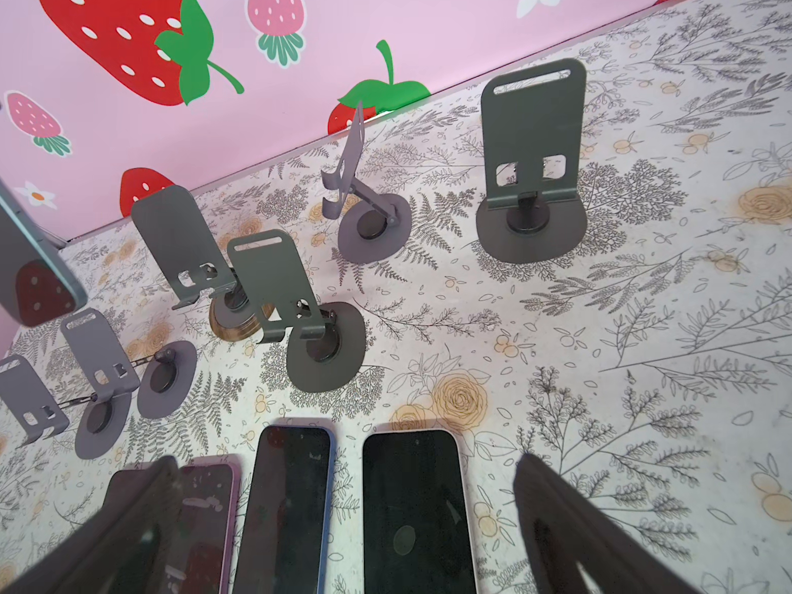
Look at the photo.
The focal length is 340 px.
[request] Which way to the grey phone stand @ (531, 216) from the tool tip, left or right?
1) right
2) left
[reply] 1
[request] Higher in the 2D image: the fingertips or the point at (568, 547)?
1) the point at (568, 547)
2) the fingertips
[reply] 2
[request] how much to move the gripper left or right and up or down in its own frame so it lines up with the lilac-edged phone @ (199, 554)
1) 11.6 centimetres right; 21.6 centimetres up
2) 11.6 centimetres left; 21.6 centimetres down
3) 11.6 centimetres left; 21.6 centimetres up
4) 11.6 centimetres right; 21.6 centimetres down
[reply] 2
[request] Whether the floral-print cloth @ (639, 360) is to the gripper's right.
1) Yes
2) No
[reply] 1
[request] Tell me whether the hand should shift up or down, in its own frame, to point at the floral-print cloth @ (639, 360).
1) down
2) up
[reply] 1
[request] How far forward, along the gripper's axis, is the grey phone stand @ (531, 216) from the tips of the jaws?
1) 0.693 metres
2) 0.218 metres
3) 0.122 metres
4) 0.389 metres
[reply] 2
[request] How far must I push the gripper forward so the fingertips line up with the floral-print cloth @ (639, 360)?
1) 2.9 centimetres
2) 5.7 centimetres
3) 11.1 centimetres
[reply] 3
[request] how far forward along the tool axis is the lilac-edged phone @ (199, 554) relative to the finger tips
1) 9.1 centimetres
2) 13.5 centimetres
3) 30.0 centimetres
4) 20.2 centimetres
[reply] 1
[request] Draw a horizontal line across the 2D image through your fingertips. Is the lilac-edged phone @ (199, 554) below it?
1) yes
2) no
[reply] 1
